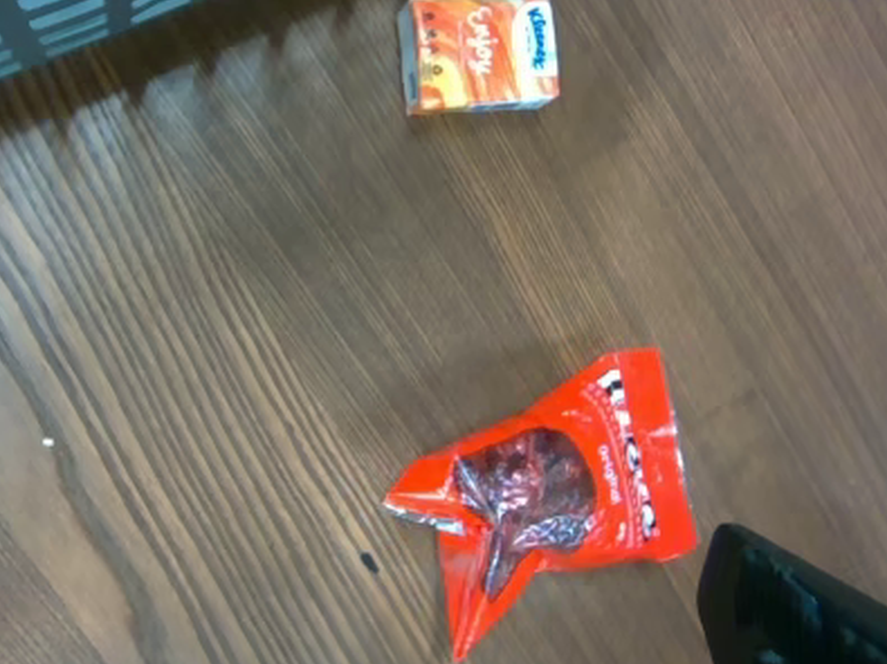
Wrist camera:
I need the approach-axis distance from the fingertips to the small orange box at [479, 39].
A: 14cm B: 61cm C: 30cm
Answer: C: 30cm
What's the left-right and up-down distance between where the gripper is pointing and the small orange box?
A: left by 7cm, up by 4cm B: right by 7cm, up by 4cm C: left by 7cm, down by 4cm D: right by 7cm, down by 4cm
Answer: B: right by 7cm, up by 4cm
